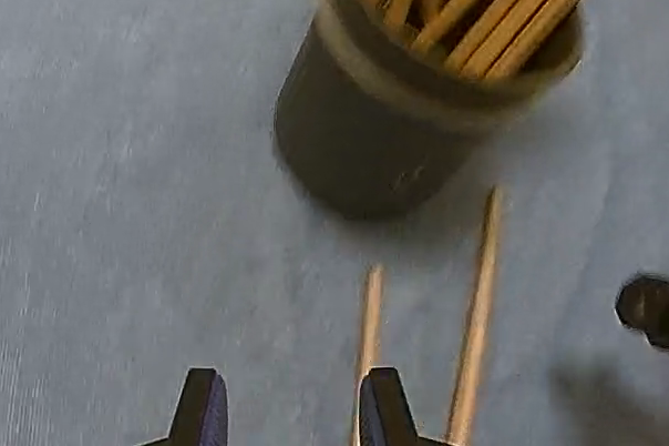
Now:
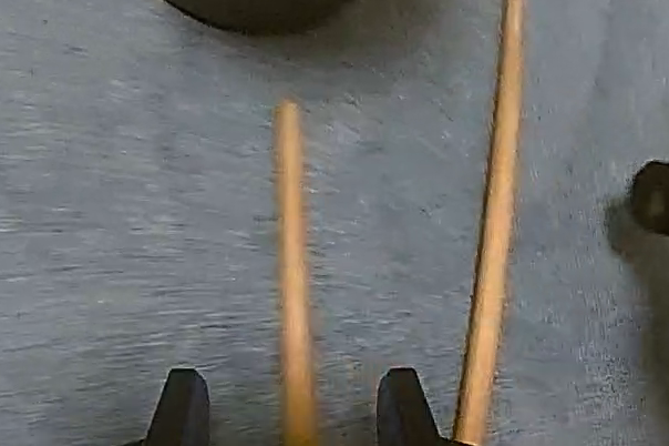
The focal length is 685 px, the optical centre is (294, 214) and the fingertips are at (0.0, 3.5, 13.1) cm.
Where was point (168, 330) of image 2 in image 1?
[278, 412]
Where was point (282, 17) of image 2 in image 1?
[378, 210]
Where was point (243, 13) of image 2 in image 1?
[352, 204]
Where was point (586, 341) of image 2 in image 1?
out of view
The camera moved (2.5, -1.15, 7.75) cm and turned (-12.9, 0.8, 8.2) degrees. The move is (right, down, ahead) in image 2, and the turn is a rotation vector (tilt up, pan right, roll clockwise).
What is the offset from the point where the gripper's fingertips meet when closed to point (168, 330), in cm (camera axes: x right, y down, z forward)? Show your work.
Match in image 1: (278, 412)
Lens distortion: small
With the camera's turn undone = (278, 412) rotated by (12.9, -0.8, -8.2) degrees = (286, 254)
Shift in x = 286 - 168 = 118 px
Pixels from centre = 286 - 294 = -8 px
Depth = (focal length * move right - pixels from centre * move ahead) / shift = (685 * 2.5 - (-8) * 7.75) / 118 = (1712.5 - (-62)) / 118 = 1774.5 / 118 = 15.0 cm
Right of the camera = (x - centre x) * depth / focal length = (168 - 294) * 15.0 / 685 = -2.8 cm
Down from the camera = (y - centre y) * depth / focal length = (330 - 214) * 15.0 / 685 = 2.5 cm
From the fingertips = (right, down, depth) - fingertips = (-2.8, 2.5, 15.0) - (0.0, 3.5, 13.1) = (-2.8, -1.0, 1.9) cm
Between the fingers? no
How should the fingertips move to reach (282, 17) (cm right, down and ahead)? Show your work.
Match in image 1: (378, 210)
Lens distortion: small
With the camera's turn undone = (378, 210) rotated by (12.9, -0.8, -8.2) degrees = (358, 42)
Shift in x = 358 - 282 = 76 px
Pixels from centre = 358 - 294 = 64 px
Depth = (focal length * move right - pixels from centre * move ahead) / shift = (685 * 2.5 - 64 * 7.75) / 76 = (1712.5 - 496) / 76 = 1216.5 / 76 = 16.0 cm
Right of the camera = (x - centre x) * depth / focal length = (282 - 294) * 16.0 / 685 = -0.3 cm
Down from the camera = (y - centre y) * depth / focal length = (17 - 214) * 16.0 / 685 = -4.6 cm
From the fingertips = (right, down, depth) - fingertips = (-0.3, -4.6, 16.0) - (0.0, 3.5, 13.1) = (-0.3, -8.1, 2.9) cm
Between the fingers? no
